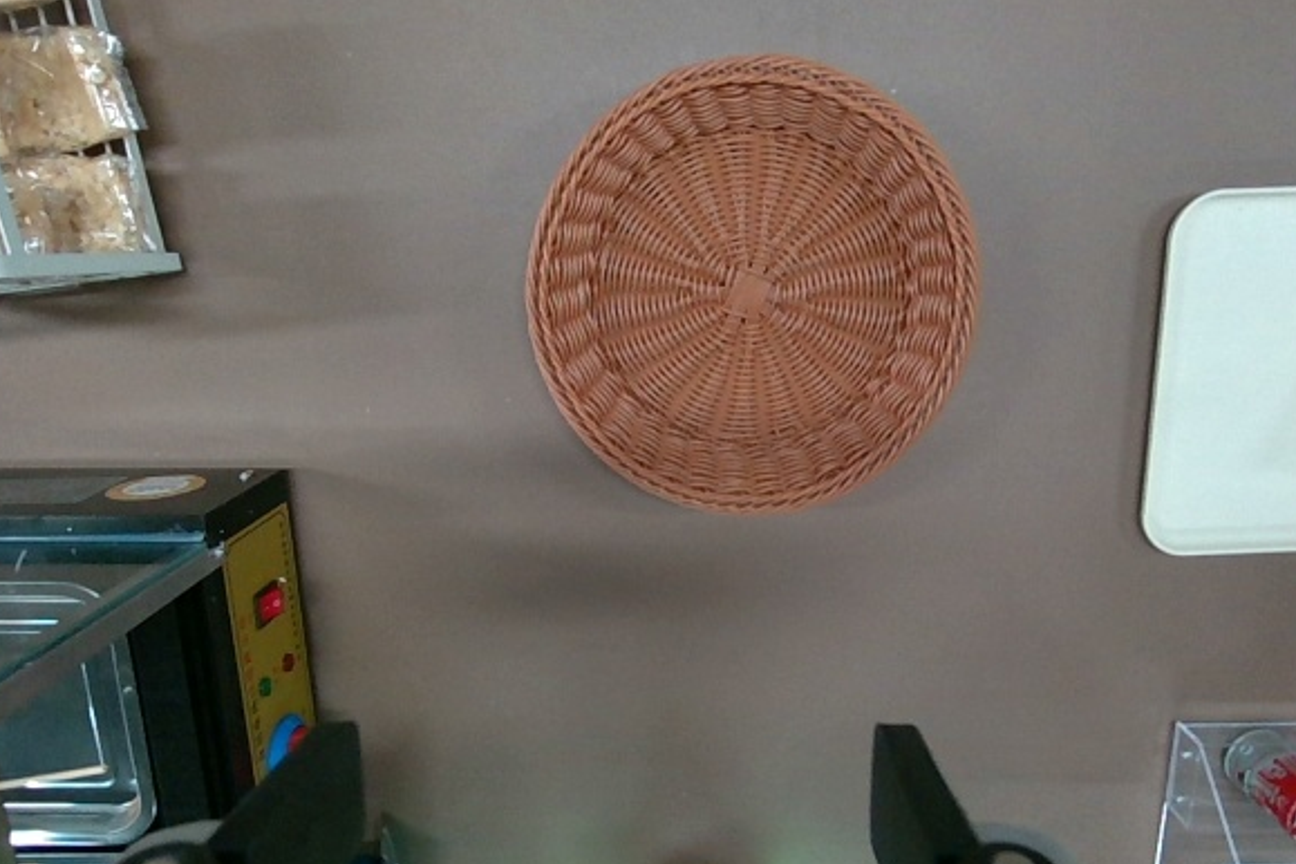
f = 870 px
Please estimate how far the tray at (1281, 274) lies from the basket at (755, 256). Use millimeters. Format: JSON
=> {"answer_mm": 372}
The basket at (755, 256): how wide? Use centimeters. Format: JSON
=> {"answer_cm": 28.9}
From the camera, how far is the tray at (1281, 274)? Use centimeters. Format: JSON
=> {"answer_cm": 60.7}
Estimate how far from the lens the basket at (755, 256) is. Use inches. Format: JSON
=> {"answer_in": 23.6}
